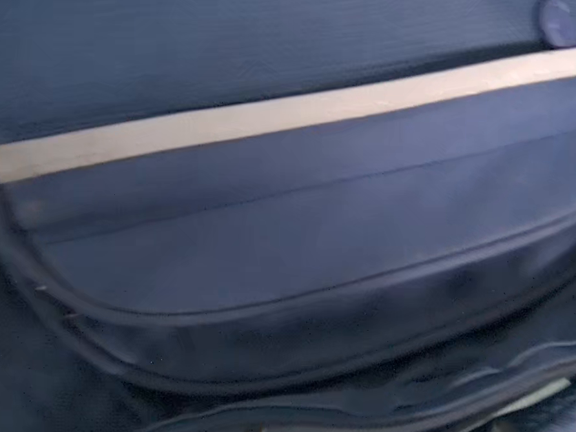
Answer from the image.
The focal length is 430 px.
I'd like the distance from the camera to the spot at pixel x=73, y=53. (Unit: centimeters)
11.6
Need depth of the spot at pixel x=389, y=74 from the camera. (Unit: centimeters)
11.8
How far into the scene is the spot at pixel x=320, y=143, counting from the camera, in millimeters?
122
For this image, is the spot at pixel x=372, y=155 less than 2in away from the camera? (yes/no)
no
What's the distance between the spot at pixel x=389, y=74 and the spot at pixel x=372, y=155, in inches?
0.9
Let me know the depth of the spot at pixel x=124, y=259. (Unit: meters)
0.133
